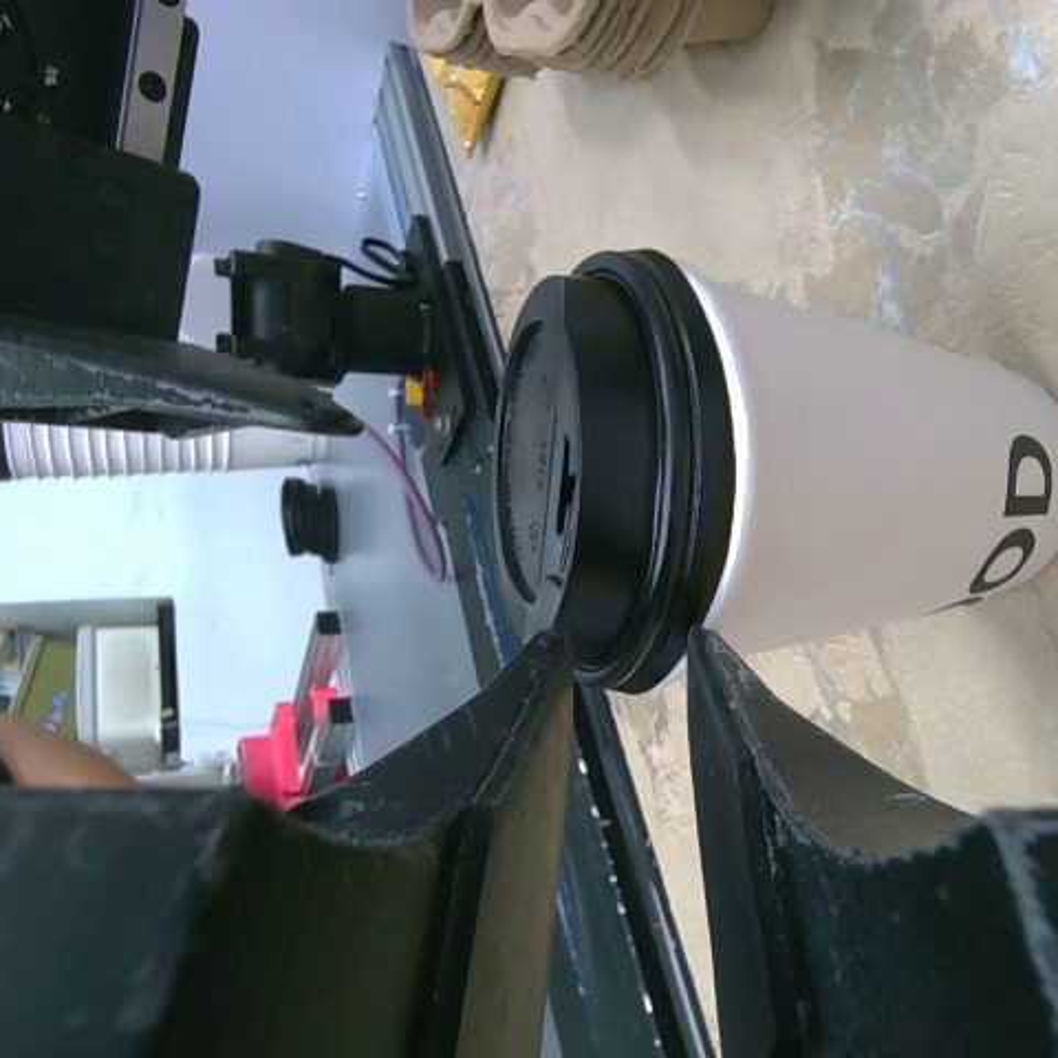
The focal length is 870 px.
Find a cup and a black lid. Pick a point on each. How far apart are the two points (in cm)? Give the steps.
Cup: at (765, 472), depth ~ 14.4 cm
Black lid: at (613, 472), depth ~ 14.2 cm
Difference across the image ~ 2.5 cm
Depth difference = 14.4 - 14.2 = 0.2 cm
Distance = sqrt(difference across the image**2 + depth difference**2) = sqrt(2.5**2 + 0.2**2) = 2.5 cm
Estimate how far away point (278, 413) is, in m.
0.15
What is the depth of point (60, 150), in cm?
17.7
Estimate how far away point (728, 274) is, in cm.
33.0
